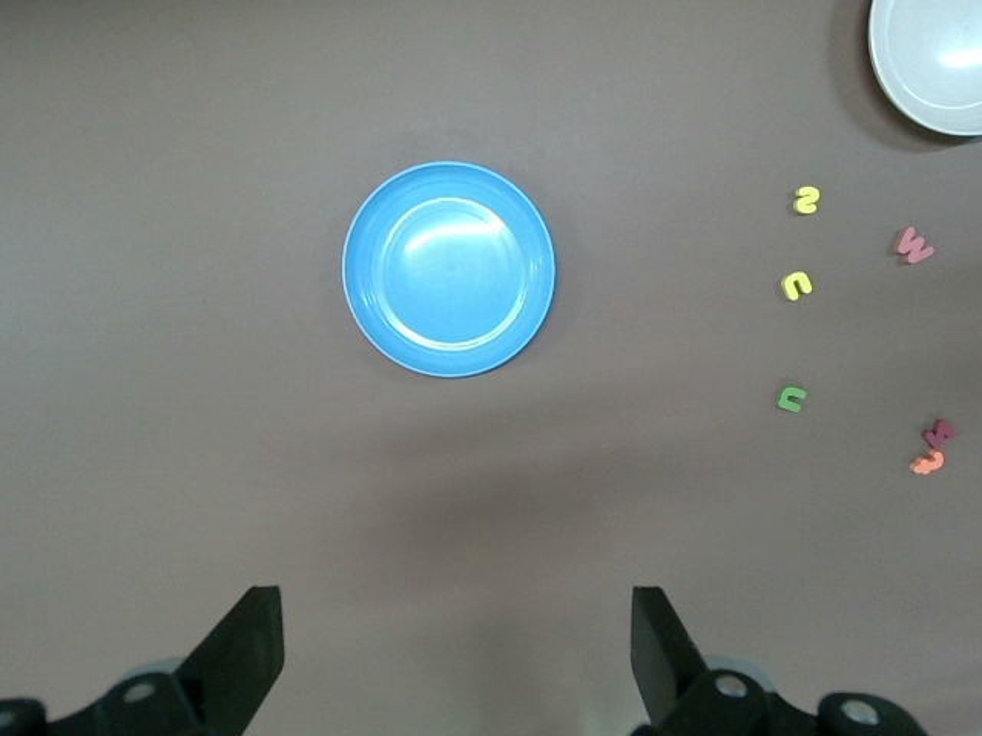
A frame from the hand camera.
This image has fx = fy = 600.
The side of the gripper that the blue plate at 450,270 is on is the left.
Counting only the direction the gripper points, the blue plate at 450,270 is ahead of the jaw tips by 415 mm.
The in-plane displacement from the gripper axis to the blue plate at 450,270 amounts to 34 mm to the left and 126 mm up.
